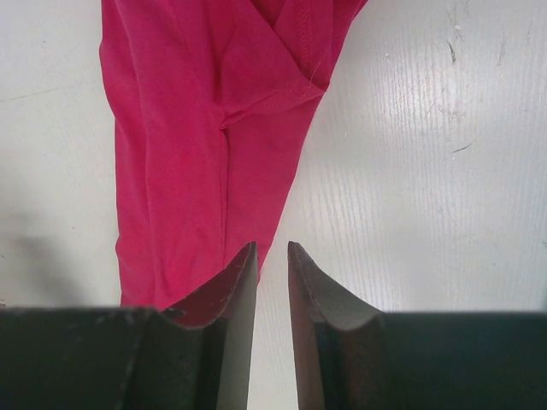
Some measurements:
How much more depth does the surface at <23, 48> have than the surface at <238, 92>? In inches, please. Roughly is fine.
Answer: Compared with the surface at <238, 92>, the surface at <23, 48> is farther from the lens by 2 in.
Work out how far the surface at <299, 219> is from the camera's viewpoint. In inches, please. Roughly is fine.
Answer: Looking through the camera, the surface at <299, 219> is about 12 in away.
Let me know the depth of the surface at <420, 26>. In inches, please. Roughly is fine.
Answer: The depth at the surface at <420, 26> is 9 in.
Is the surface at <491, 136> in excess of 5 in from the lens? Return a boolean.
Answer: True
Give the depth of the surface at <420, 126> relative to the camera. In inches, please. Roughly is fine.
Answer: The depth of the surface at <420, 126> is 10 in.
What's the camera's distance to the surface at <482, 14>? In inches, please. Roughly is fine.
Answer: The distance between the lens and the surface at <482, 14> is 8 in.
